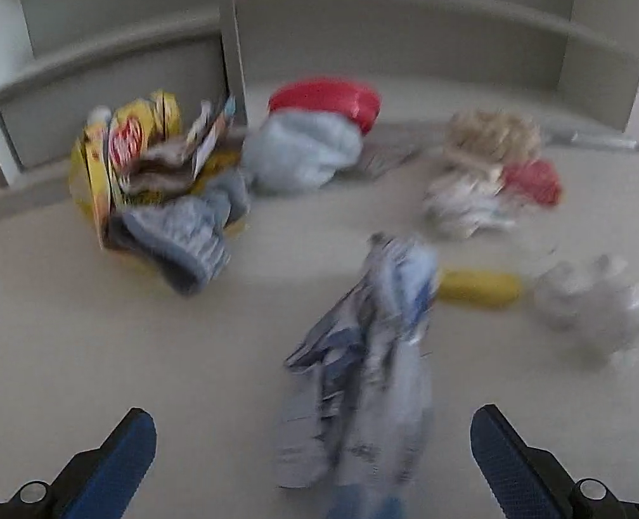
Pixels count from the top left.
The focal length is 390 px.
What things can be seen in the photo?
Crumpled printed paper, a yellow wrapper, a blue-grey cloth item, a light blue-grey bundle, a red item, a yellow item, beige and white wads, clear crumpled plastic, gripper fingers

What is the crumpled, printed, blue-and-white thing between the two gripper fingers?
It looks like a crumpled piece of printed paper or a wrapper.

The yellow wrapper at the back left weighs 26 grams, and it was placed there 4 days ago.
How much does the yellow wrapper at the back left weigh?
The yellow wrapper weighs 26 grams.

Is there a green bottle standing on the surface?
No, there is no green bottle in view.

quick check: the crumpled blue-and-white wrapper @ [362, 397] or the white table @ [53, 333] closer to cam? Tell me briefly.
The crumpled blue-and-white wrapper, by the look of it.

